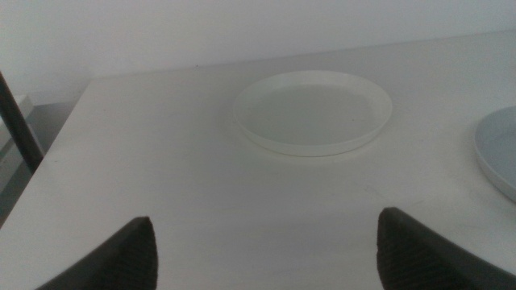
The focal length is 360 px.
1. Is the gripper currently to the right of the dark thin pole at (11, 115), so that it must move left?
yes
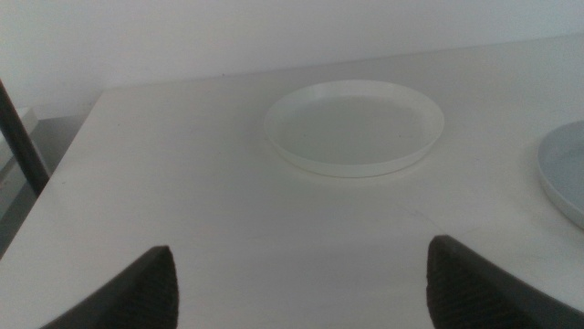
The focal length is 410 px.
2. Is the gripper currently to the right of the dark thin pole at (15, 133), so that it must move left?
yes
